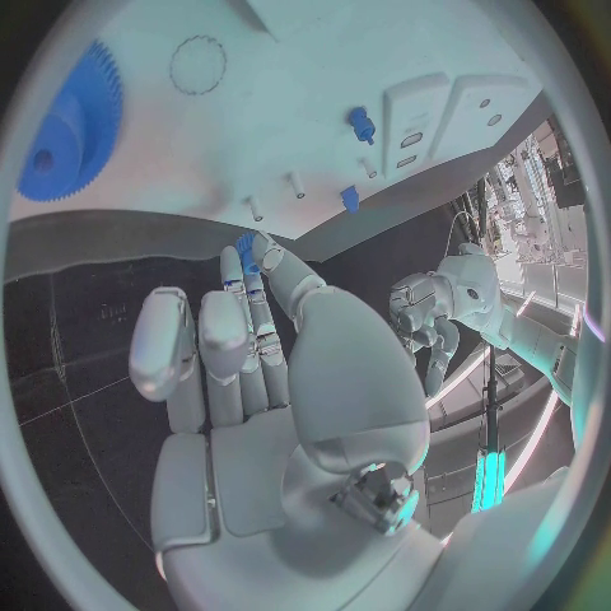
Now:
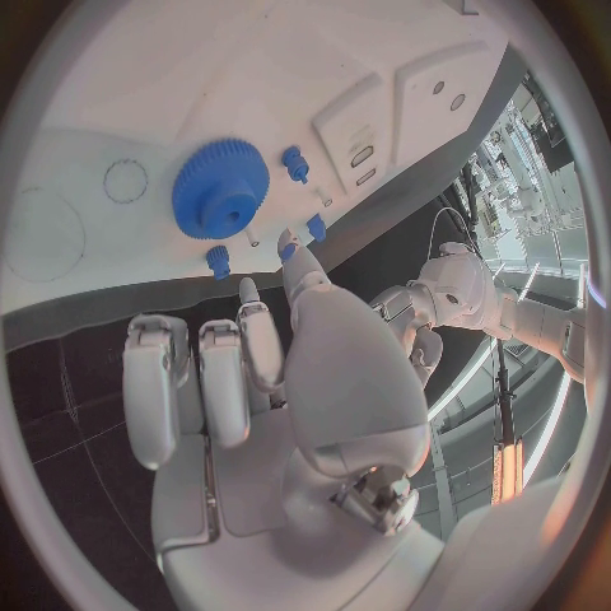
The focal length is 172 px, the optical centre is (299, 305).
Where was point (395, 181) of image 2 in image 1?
[423, 174]
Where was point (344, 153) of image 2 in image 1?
[400, 131]
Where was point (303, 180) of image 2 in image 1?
[369, 141]
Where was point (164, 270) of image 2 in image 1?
[196, 203]
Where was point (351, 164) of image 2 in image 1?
[401, 145]
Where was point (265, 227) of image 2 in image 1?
[307, 183]
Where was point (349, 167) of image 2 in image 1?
[398, 146]
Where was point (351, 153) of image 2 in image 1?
[405, 134]
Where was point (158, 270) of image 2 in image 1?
[189, 200]
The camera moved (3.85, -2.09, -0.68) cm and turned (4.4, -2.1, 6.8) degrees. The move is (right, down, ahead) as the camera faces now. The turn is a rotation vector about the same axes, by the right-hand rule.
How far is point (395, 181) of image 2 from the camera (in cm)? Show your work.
Match in image 1: (423, 174)
Lens distortion: too large to triangulate
Estimated depth: about 21.6 cm
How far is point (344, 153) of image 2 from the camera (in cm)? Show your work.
Match in image 1: (400, 131)
Lens distortion: too large to triangulate
Estimated depth: about 11.3 cm
